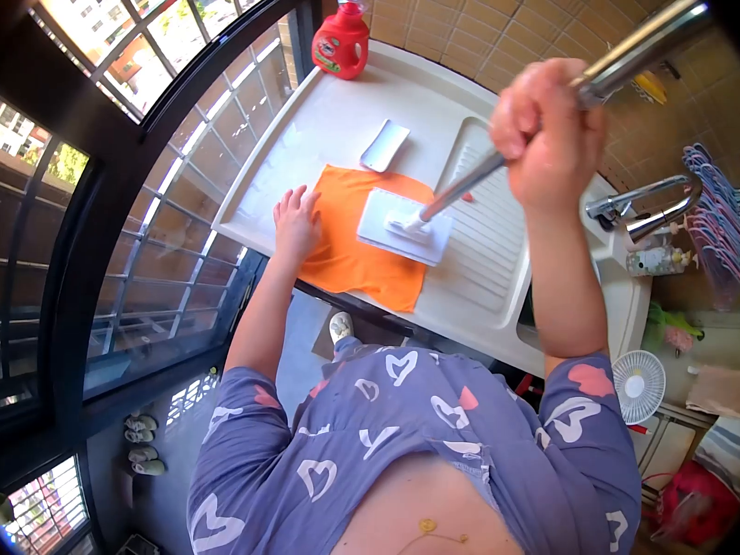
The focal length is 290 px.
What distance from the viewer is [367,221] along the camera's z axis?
0.484 m

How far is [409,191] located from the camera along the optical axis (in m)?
0.578

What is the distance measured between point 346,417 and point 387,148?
50.7 cm

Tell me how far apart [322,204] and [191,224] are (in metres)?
1.403

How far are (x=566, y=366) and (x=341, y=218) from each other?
46.6 centimetres

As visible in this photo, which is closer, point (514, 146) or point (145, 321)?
point (514, 146)

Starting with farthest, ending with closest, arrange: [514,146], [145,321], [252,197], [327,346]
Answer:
[327,346]
[145,321]
[252,197]
[514,146]

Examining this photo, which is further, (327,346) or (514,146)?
(327,346)

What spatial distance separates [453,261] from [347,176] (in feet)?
0.957

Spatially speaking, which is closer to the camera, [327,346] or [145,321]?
[145,321]

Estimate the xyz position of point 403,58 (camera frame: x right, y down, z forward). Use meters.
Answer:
(0.086, -0.568, 0.572)

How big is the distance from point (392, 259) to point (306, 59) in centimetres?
68.8

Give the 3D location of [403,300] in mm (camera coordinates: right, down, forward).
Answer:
(65, 45, 554)

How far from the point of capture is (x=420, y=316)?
55.3cm

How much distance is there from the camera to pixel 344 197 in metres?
0.558

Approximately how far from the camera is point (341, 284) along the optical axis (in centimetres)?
54.0

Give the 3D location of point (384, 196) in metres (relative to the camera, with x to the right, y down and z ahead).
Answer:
(0.025, -0.141, 0.483)

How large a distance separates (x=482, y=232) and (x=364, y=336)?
40.38 inches

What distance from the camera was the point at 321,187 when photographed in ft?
1.814

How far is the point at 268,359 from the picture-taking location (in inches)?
15.12

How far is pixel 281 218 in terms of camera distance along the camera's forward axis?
496 mm

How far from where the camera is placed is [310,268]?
549mm

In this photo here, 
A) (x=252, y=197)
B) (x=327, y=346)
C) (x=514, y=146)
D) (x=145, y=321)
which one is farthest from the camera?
(x=327, y=346)
